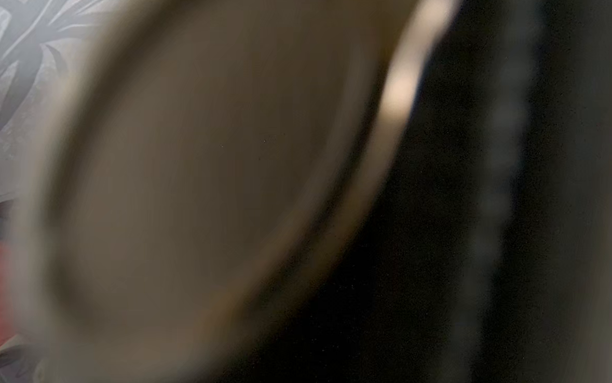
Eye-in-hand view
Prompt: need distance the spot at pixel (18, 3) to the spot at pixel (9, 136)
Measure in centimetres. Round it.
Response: It comes to 18 centimetres.

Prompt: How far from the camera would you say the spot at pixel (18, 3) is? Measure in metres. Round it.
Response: Its depth is about 0.41 metres.

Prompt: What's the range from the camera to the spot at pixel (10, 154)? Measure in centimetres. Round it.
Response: It's 50 centimetres away.

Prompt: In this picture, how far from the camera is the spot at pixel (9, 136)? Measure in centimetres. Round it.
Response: 48 centimetres, roughly.

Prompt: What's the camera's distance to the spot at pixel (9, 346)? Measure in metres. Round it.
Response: Estimated at 0.35 metres.

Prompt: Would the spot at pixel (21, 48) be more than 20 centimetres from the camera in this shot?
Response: Yep

